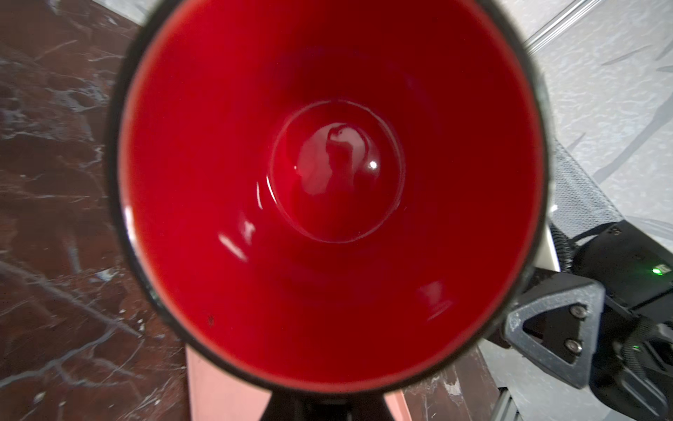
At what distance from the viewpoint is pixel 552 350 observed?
156mm

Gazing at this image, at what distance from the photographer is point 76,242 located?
0.201 metres

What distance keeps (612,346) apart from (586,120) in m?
0.665

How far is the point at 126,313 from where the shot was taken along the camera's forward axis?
201 millimetres

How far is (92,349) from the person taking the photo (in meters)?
0.180

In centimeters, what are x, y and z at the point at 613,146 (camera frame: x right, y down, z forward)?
(63.7, -13.4, 53.8)

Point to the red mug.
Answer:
(335, 182)

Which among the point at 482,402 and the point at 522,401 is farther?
the point at 522,401

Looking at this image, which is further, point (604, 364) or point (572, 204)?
point (572, 204)

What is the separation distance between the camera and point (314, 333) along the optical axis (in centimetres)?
7.3

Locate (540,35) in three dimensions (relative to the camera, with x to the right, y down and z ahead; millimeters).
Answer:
(548, -435, 629)

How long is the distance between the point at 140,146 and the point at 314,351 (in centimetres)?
6.5

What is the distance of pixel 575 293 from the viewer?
150mm

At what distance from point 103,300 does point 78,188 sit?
10.2 centimetres

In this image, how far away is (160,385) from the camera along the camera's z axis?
19.5cm

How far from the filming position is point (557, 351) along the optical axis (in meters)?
0.155

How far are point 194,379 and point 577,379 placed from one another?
285mm

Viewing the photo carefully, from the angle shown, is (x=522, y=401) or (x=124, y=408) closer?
(x=124, y=408)
